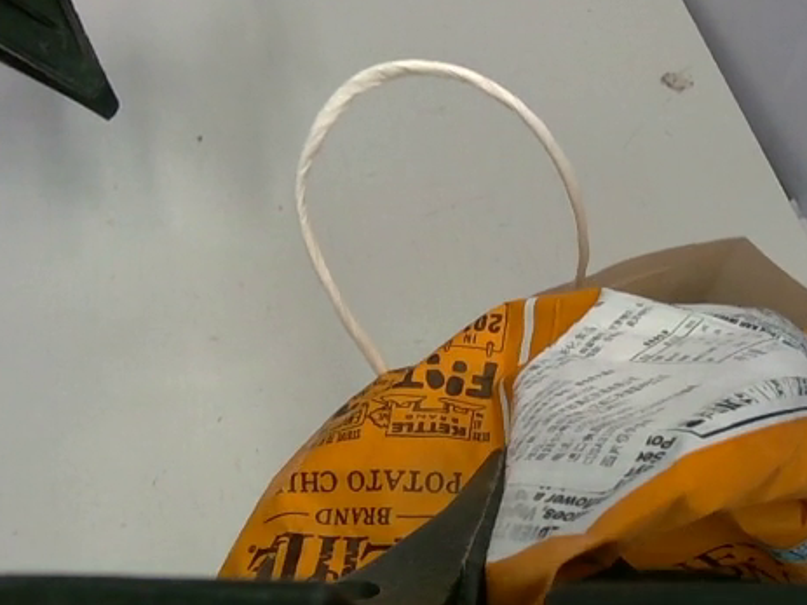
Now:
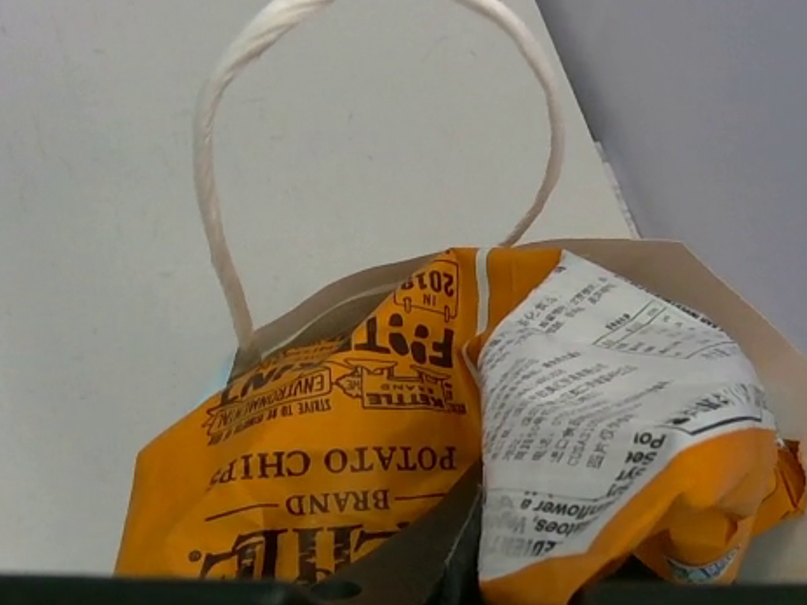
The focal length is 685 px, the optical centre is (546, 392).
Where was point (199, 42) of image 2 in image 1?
[443, 158]
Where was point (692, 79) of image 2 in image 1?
out of view
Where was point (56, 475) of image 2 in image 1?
hidden
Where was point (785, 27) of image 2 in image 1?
out of view
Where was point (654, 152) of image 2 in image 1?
out of view
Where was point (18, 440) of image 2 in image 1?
hidden
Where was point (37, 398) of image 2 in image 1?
hidden
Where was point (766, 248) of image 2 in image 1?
out of view
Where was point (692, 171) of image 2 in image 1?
out of view
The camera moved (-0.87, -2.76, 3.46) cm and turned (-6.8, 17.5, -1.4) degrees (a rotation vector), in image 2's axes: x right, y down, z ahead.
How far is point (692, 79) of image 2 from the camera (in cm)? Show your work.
Same point in image 1: out of view, so can't triangulate
Depth by eye ≈ 49.1 cm
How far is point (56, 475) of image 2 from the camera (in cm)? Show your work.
Same point in image 1: hidden, so can't triangulate
Depth by eye ≈ 37.1 cm
